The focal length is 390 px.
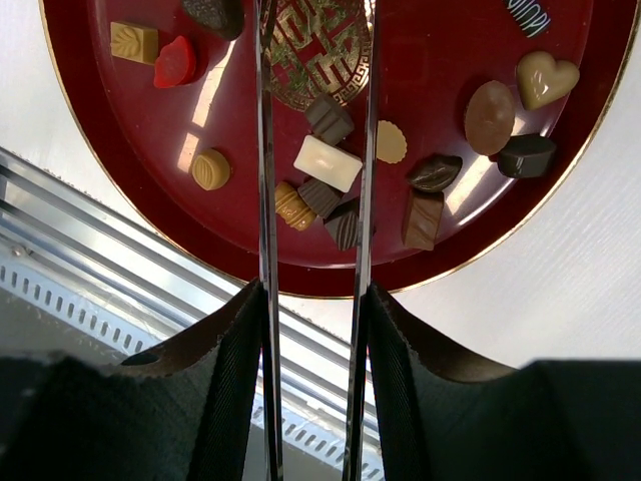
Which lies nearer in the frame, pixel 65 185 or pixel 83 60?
pixel 83 60

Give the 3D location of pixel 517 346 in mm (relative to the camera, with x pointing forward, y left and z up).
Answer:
(280, -140, -76)

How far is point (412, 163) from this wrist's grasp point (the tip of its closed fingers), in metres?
0.121

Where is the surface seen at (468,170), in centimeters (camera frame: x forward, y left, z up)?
(23.1, -8.6, 4.1)

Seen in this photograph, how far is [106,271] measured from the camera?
318 mm

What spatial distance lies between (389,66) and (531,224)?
0.424 ft

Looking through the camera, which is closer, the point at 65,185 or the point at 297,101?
the point at 297,101

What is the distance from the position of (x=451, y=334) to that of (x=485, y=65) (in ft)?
0.591

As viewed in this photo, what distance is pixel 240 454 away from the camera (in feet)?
0.317

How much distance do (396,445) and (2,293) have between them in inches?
15.93

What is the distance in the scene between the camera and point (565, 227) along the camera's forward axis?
0.239 m

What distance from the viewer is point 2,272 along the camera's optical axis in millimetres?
338

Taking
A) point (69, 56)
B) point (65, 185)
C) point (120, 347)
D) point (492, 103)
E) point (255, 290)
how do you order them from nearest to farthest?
point (255, 290)
point (492, 103)
point (69, 56)
point (65, 185)
point (120, 347)

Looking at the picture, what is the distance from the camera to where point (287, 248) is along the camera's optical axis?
0.274m

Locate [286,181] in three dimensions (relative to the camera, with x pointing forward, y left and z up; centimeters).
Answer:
(25.3, 2.3, 3.7)

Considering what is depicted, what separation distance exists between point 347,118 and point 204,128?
0.309 ft

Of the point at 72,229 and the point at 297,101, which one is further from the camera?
the point at 72,229

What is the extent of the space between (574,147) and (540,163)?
1.7 centimetres

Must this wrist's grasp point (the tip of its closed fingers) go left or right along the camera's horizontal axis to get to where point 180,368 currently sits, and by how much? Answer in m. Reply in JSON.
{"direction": "left", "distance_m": 0.022}

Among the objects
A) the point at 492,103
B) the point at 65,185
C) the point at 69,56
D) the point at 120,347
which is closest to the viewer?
the point at 492,103

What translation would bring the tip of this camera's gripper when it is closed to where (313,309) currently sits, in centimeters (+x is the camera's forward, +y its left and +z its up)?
(15.1, 0.3, -3.5)

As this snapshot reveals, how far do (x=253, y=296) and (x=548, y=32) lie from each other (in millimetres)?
197

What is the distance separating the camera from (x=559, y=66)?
19.4cm

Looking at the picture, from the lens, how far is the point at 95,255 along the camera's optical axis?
12.36 inches

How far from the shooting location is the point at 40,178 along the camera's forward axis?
0.293 metres

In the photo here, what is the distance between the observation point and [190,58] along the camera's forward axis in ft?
0.733

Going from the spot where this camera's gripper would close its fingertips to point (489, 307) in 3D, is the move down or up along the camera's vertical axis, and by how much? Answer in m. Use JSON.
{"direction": "down", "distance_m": 0.029}
